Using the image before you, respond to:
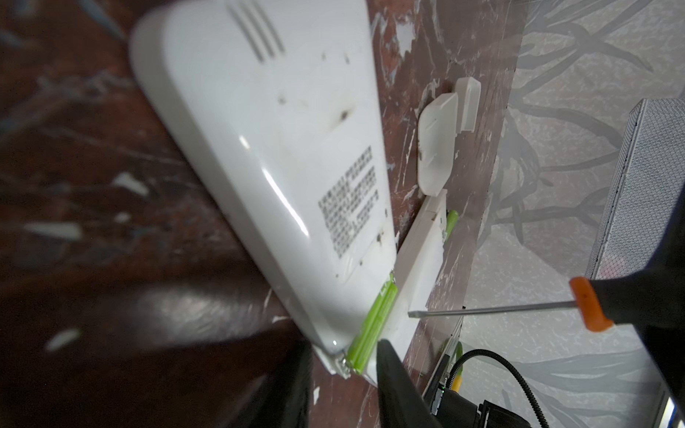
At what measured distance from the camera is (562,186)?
548 mm

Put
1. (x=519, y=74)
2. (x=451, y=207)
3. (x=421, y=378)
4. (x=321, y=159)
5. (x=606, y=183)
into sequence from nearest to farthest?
(x=321, y=159) < (x=451, y=207) < (x=421, y=378) < (x=606, y=183) < (x=519, y=74)

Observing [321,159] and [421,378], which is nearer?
[321,159]

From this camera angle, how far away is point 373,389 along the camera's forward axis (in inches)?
6.88

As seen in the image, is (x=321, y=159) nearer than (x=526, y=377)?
Yes

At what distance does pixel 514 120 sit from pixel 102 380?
2.464 ft

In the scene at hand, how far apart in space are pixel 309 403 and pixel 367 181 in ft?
0.311

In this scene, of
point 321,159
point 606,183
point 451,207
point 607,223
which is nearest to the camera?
point 321,159

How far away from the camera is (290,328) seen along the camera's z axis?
0.287 ft

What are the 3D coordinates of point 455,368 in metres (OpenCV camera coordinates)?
(0.229, 0.291, 0.500)

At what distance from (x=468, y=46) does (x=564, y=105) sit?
20.54 inches

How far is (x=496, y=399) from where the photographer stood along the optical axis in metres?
0.625

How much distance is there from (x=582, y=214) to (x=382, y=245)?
66.6cm

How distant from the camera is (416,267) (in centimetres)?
14.7

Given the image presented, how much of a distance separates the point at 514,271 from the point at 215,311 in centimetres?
70.9

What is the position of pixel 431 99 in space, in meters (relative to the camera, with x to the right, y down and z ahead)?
(0.057, -0.068, 0.158)

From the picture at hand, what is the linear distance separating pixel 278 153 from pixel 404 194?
0.114 meters

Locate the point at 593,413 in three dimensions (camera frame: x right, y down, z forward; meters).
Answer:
(0.542, 0.403, 0.535)

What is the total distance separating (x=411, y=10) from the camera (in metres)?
0.114

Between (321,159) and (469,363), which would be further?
(469,363)

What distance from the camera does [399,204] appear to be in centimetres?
14.7

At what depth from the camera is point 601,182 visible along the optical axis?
1.689 feet

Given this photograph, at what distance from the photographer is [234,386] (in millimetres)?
72
